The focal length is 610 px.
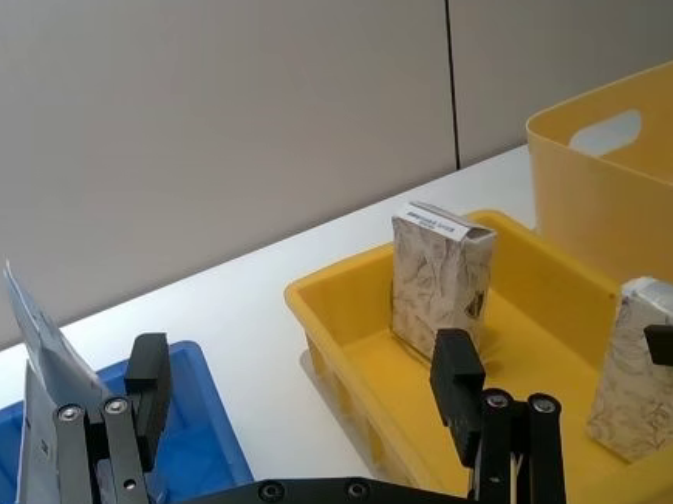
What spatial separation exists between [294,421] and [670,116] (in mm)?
434

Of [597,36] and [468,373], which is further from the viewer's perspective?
[597,36]

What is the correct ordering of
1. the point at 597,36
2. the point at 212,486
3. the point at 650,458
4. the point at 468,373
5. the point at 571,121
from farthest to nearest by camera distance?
the point at 597,36 → the point at 571,121 → the point at 212,486 → the point at 650,458 → the point at 468,373

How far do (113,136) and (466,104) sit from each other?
39.7 centimetres

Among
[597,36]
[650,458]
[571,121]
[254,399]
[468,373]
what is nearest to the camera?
[468,373]

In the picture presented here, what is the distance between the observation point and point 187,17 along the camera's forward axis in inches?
20.06

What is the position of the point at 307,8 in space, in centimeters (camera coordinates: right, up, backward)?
(-2.8, 22.2, -56.5)

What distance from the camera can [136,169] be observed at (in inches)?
21.06

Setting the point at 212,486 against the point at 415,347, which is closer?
the point at 212,486

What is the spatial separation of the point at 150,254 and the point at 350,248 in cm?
19.9

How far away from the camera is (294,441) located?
409 mm

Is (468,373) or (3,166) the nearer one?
(468,373)

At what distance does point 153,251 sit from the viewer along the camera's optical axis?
0.57m

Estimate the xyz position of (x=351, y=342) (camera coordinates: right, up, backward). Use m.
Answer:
(0.011, -0.070, -0.474)

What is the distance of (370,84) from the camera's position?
0.63 metres

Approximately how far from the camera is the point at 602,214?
44.7cm

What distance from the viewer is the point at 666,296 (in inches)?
11.73

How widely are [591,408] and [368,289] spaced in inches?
6.70

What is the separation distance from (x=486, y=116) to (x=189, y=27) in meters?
0.37

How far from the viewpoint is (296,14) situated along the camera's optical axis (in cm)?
56.1

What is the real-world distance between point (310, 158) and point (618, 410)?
1.260ft

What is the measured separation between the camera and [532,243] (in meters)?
0.45

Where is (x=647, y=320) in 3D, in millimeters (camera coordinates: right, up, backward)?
(149, -34, -305)
